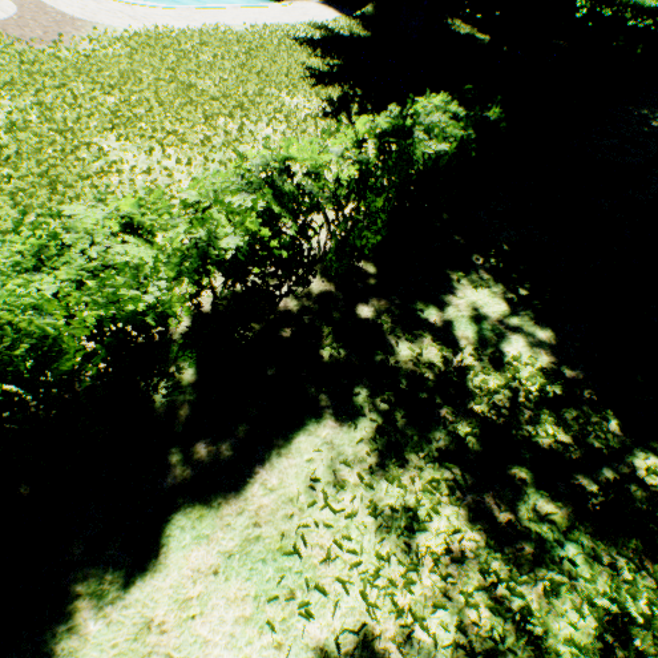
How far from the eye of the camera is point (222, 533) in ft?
11.6

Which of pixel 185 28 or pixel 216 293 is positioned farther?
pixel 185 28

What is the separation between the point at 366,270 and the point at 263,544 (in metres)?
4.13

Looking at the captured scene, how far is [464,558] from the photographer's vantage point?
3.57m

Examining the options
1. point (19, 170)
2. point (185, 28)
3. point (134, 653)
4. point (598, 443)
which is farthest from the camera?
point (185, 28)

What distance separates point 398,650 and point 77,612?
2.26 m

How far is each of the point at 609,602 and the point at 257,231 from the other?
163 inches

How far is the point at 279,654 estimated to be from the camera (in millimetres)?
3041

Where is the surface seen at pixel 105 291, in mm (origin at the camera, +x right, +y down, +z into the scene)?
(-1615, -274, 2966)

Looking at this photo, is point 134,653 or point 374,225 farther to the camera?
point 374,225

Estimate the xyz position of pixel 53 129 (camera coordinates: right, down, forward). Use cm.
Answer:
(-524, -380, 758)

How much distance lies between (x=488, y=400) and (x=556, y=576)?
1825 millimetres

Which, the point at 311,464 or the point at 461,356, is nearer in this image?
the point at 311,464

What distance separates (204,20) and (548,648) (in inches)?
763

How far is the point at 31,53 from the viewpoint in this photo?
993 centimetres

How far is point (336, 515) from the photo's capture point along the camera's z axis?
12.5 feet

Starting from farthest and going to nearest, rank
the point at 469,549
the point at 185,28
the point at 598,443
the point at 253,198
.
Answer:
the point at 185,28
the point at 598,443
the point at 253,198
the point at 469,549

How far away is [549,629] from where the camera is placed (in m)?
3.22

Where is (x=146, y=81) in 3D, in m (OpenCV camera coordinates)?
(-4.51, -6.12, 9.92)

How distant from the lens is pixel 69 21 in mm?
12393

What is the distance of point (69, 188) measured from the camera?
6.46 metres

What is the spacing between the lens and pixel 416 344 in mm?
5522

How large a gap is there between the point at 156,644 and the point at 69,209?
10.9ft
